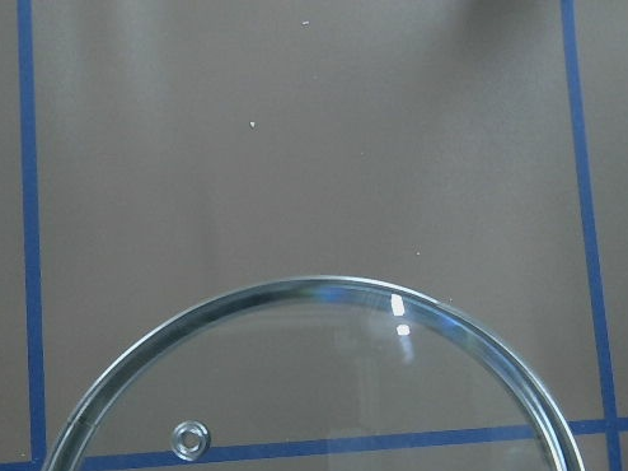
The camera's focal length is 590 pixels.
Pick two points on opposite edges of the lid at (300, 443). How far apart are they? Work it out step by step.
Actual size ≈ 18.2 cm
Edges: (57, 443), (573, 443)
Size in pixels = 573 − 57 = 516 px
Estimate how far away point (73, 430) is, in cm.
20.4
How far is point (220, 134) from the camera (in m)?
0.417
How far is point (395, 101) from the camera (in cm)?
43.0
